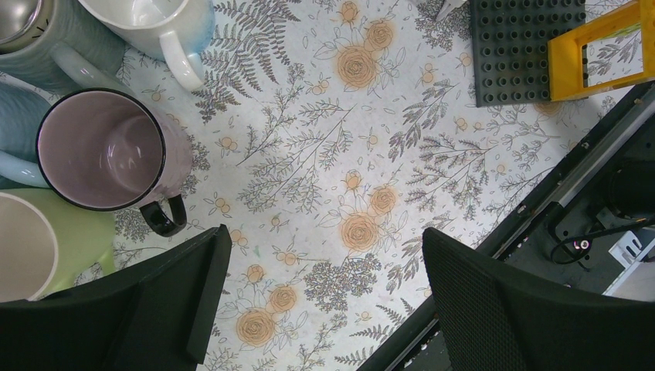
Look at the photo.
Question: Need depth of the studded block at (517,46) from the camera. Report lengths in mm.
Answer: 353

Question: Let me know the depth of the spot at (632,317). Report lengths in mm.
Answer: 46

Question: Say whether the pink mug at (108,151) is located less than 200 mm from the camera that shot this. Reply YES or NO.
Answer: NO

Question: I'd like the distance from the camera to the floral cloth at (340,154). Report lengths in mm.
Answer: 346

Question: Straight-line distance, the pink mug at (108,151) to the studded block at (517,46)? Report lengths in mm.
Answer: 431

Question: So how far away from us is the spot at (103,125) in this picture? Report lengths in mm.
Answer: 291

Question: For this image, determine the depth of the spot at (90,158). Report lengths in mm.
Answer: 288

